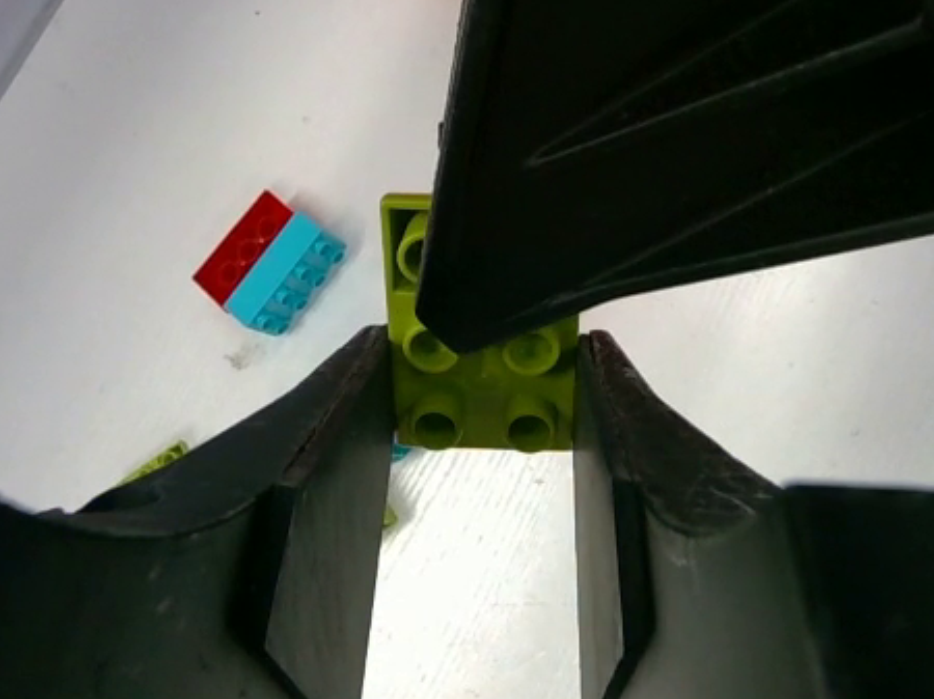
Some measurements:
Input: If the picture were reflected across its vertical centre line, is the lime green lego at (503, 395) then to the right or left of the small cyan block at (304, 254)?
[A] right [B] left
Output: [B]
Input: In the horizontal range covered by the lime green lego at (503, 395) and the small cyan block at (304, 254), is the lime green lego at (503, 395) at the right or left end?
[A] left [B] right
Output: [B]
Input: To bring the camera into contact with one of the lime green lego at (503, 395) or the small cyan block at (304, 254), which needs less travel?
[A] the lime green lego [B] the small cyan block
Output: [A]
